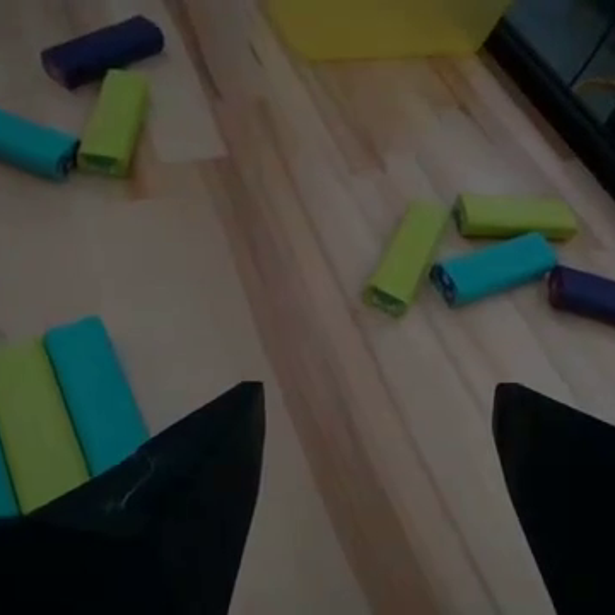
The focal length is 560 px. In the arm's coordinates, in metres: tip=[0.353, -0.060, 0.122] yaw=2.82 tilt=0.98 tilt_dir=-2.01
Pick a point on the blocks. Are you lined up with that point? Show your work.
Blocks: at (33, 426)
Going straight down, the gripper lands at: (296, 551)
Error right in the picture ~ -0.105 m
Error up in the picture ~ 0.037 m
Picture right, in the arm's axes = (cos(yaw), sin(yaw)) = (cos(2.82), sin(2.82)) = (-0.949, 0.316)
Picture up, in the arm's axes = (-sin(yaw), cos(yaw)) = (-0.316, -0.949)
Move = error right * picture right + error up * picture up = -0.105 * (-0.949, 0.316) + 0.037 * (-0.316, -0.949) = (0.088, -0.068) m
Target = tip + move = (0.353, -0.060) + (0.088, -0.068) = (0.441, -0.128) m
Distance to move = sqrt(0.088**2 + (-0.068)**2) = 0.111 m
Lined up (within 0.02 m)? 0.111 >= 0.02, so no
